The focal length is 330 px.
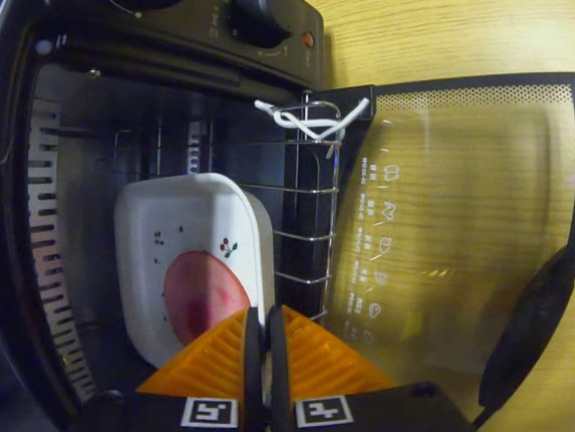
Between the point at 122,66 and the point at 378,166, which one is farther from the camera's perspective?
the point at 378,166

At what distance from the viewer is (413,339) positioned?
7.51 inches

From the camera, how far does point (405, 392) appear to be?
0.072 meters

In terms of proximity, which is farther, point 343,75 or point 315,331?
point 343,75

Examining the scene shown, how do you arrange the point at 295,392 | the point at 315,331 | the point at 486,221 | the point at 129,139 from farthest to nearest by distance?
the point at 129,139 → the point at 486,221 → the point at 315,331 → the point at 295,392

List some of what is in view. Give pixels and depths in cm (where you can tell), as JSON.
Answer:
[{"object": "wire rack", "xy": [310, 206]}, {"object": "white tie", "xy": [316, 127]}, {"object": "white rectangular dish", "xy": [190, 225]}, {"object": "black toaster oven", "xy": [180, 5], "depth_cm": 9.5}]

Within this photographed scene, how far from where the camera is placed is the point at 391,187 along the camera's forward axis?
190 millimetres

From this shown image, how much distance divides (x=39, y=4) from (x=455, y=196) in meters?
0.212

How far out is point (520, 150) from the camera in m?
0.142

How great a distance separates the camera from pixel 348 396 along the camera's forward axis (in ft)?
0.240

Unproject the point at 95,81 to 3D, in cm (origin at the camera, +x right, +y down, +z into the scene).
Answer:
(-7.3, -5.7, 10.0)

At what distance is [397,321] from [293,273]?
0.081 m

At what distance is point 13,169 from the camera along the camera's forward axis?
72mm

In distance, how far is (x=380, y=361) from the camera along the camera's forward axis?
20.6 cm

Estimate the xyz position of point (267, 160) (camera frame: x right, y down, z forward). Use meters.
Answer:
(-0.013, -0.040, 0.204)

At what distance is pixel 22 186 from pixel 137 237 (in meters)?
0.137

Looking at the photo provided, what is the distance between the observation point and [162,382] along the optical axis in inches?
3.41

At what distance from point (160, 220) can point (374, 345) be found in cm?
17.4
